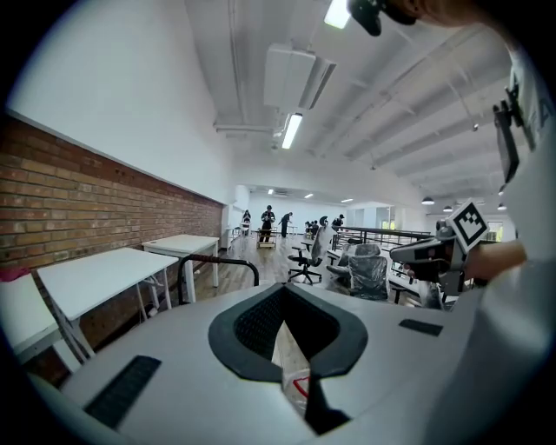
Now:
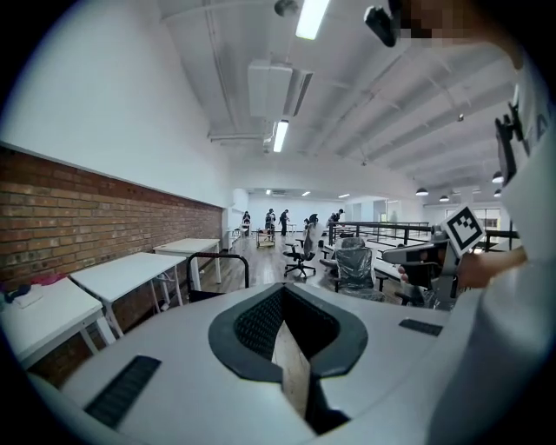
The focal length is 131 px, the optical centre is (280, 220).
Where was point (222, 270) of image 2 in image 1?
[220, 272]
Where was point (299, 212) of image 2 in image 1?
[300, 214]
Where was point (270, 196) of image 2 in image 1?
[272, 196]
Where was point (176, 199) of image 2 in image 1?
[173, 189]
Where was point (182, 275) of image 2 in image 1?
[173, 276]
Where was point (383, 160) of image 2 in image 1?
[391, 166]
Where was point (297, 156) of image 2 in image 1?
[305, 155]
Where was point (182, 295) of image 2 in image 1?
[173, 300]
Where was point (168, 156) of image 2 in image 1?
[168, 138]
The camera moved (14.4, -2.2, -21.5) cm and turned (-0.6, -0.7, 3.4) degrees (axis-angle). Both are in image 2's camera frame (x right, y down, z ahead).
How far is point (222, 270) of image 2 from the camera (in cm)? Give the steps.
In image 1: (220, 272)
Lens distortion: too large to triangulate
Estimated depth: about 248.1 cm
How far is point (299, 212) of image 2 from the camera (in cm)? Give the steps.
In image 1: (300, 214)
Lens distortion: small
Without the rotation = (300, 214) rotated by (0.6, 0.7, -3.4) degrees = (301, 211)
Parallax in x = 301 - 299 = 2 px, too small to triangulate
Estimated depth: about 546.0 cm
